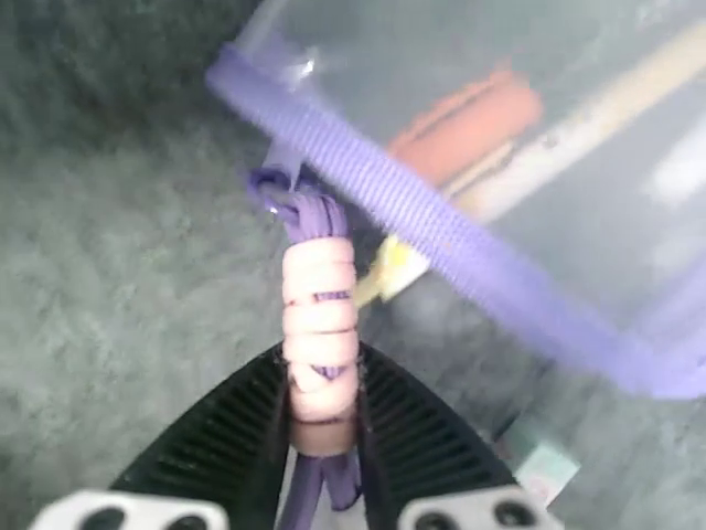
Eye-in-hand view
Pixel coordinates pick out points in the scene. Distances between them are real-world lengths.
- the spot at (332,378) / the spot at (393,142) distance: 0.061m
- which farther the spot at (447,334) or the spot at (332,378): The spot at (447,334)
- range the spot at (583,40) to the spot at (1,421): 0.186m
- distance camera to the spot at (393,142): 0.127m
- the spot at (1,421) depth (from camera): 0.137m
